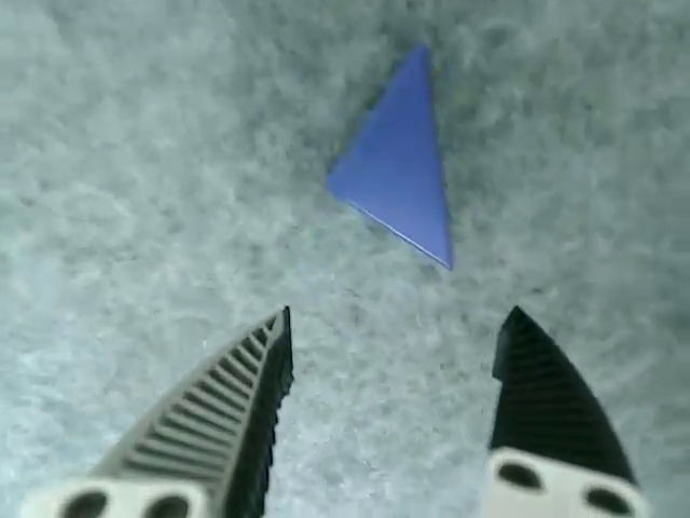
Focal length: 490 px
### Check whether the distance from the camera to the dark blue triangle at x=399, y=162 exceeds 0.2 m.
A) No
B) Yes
A

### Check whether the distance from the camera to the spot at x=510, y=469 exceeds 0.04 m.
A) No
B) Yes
B

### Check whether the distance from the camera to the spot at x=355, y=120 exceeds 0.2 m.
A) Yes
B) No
B

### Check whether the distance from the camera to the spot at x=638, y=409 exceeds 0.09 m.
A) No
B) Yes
B

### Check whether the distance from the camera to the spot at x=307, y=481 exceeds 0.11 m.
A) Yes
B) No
A

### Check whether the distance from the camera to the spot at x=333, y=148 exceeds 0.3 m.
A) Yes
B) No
B

